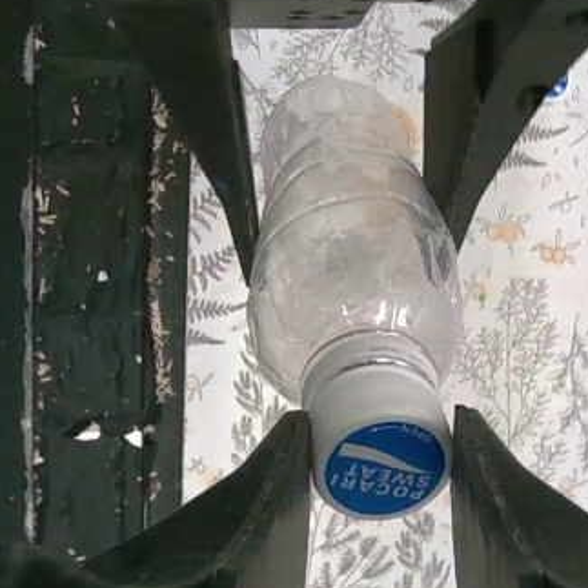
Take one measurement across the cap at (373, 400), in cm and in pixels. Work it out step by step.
Physical span ≈ 4.0 cm
Edges: (364, 333), (391, 517)
Apparent span = sqrt((391 - 364)^2 + (517 - 333)^2) = 186 px
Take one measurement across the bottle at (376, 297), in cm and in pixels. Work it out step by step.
Physical span ≈ 5.4 cm
Edges: (250, 297), (459, 297)
Apparent span = 459 - 250 = 209 px
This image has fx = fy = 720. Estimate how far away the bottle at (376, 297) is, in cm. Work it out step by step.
Depth = focal length * physical span / apparent span = 720 * 5.4 / 209 = 18.6 cm
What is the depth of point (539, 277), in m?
0.460
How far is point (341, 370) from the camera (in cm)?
15.0
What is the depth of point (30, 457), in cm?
41.3
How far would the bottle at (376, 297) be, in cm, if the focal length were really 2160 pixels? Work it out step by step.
Depth = focal length * physical span / apparent span = 2160 * 5.4 / 209 = 55.8 cm
